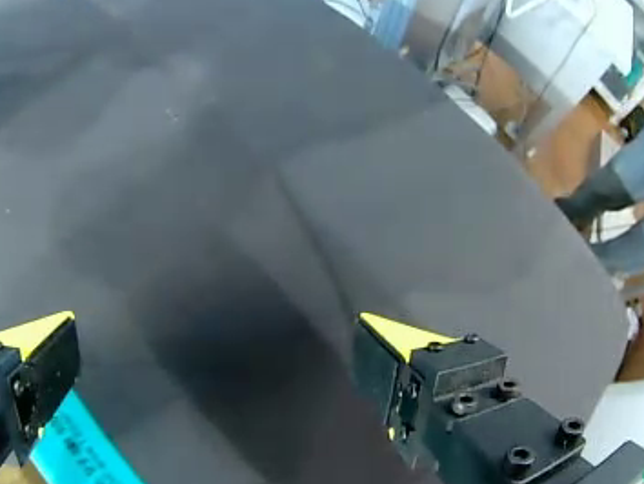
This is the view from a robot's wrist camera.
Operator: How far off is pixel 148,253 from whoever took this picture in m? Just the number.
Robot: 0.406
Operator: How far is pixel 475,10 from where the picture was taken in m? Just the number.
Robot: 0.744
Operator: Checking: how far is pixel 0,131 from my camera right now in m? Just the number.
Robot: 0.404
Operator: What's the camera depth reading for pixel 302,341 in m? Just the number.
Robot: 0.412
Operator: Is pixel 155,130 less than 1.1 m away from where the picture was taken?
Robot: Yes.
